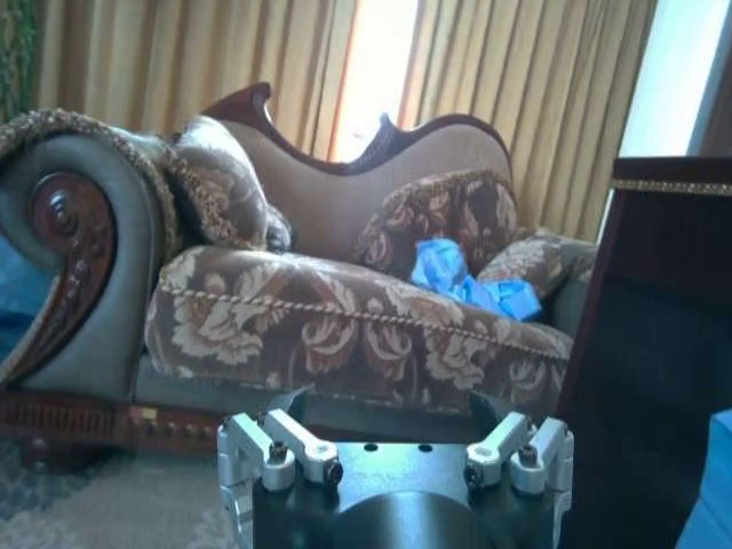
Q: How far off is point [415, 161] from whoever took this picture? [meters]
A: 1.935 meters
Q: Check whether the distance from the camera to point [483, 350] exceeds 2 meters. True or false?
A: False
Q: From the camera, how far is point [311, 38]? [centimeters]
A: 227.2 centimeters
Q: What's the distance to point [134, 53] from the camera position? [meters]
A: 2.123 meters
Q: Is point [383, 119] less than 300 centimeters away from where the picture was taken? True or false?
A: True
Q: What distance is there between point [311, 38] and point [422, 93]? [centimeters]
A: 76.2 centimeters
